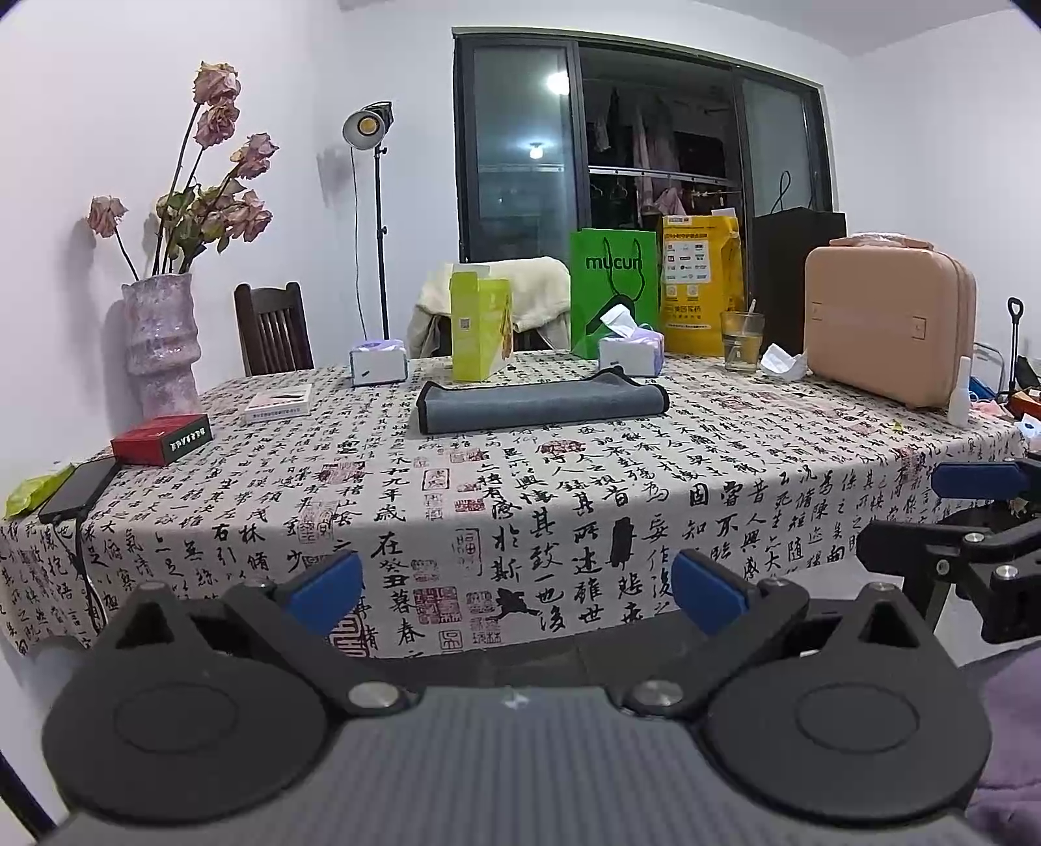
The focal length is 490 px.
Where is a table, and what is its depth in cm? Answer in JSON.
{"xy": [520, 494], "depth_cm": 37.3}
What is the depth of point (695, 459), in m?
0.426
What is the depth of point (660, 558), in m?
0.378
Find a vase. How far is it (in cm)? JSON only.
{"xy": [159, 341], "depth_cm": 57.7}
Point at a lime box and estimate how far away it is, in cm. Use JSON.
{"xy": [481, 333], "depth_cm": 78.1}
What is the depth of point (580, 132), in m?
2.186
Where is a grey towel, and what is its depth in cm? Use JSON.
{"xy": [543, 405], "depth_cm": 54.5}
